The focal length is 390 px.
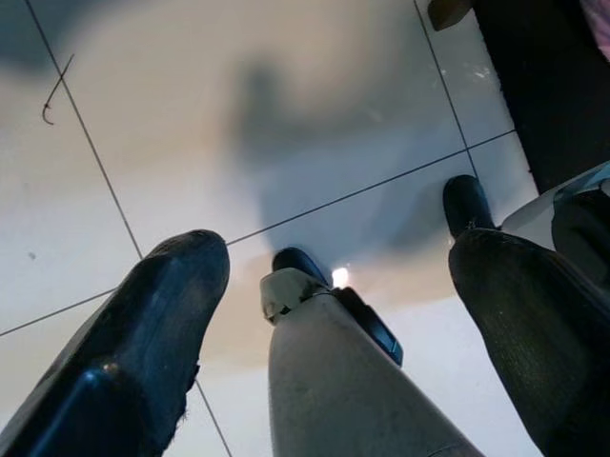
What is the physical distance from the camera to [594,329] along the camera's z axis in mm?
61

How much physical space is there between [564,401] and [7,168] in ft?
2.481

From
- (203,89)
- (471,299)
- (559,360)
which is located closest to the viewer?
(559,360)

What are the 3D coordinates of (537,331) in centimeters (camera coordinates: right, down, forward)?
(4.2, 1.9, 7.1)

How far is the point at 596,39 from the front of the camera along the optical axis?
59.3cm

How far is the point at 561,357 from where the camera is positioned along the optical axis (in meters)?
0.065

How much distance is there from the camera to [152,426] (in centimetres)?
6.4

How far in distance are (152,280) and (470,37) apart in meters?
0.703

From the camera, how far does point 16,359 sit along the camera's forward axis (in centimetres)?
62.2

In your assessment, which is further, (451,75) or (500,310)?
(451,75)

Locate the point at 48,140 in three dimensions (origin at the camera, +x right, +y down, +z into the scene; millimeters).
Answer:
(-408, -138, 600)

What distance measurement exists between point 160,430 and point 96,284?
0.635 meters

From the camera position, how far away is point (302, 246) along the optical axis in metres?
0.646

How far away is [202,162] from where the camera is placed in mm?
609

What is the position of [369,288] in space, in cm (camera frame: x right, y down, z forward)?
(10.0, 10.2, 65.1)

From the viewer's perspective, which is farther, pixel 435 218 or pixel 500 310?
pixel 435 218

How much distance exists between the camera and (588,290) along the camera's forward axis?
0.221 ft

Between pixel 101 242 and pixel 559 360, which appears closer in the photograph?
pixel 559 360

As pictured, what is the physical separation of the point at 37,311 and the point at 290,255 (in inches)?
16.37

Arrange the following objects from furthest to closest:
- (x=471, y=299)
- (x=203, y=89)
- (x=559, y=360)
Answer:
1. (x=203, y=89)
2. (x=471, y=299)
3. (x=559, y=360)

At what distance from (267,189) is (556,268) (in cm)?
55.8

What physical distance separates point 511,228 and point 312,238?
30.4 centimetres

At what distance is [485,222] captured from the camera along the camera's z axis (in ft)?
2.074
